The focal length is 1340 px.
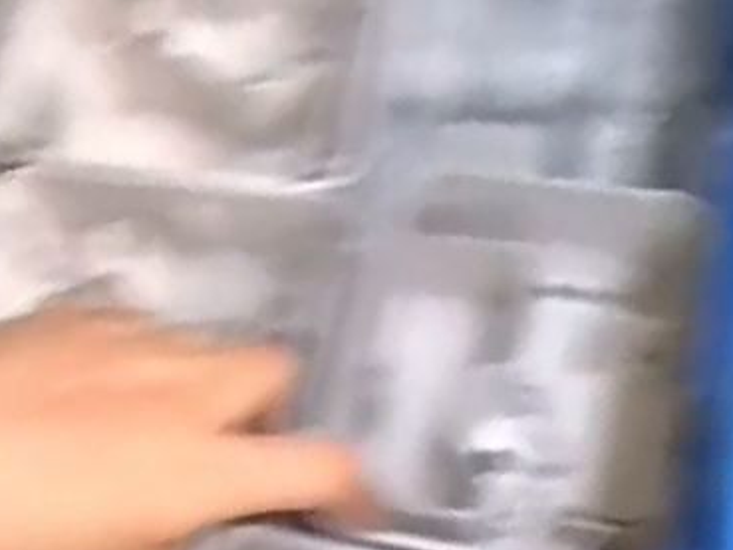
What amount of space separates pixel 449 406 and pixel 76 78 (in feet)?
0.57

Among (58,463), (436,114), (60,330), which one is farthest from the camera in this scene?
(436,114)

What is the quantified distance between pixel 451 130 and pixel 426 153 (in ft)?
0.11

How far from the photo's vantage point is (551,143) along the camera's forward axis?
0.47 meters

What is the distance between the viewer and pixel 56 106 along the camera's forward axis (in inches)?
17.97

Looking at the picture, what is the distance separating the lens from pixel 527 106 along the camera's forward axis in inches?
19.55

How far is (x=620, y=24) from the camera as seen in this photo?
0.50m

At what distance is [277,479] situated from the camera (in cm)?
34.5

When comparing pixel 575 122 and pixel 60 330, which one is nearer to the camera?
pixel 60 330

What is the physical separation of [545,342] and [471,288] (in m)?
0.03

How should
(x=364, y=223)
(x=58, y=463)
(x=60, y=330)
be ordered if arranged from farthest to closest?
(x=364, y=223) → (x=60, y=330) → (x=58, y=463)

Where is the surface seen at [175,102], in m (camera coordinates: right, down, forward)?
(-0.067, -0.061, 0.472)

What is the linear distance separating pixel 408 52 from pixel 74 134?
0.422ft

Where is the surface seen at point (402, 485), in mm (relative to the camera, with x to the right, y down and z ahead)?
(11, 64, 406)

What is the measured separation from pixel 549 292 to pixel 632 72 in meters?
0.11

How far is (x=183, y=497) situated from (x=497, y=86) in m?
0.23

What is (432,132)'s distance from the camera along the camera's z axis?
1.489 feet

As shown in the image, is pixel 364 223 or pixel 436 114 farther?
pixel 436 114

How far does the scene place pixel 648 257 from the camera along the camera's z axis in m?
0.43

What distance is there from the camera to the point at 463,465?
0.41m

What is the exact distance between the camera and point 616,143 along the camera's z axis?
0.47 meters

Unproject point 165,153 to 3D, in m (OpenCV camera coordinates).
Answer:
(-0.069, -0.041, 0.458)
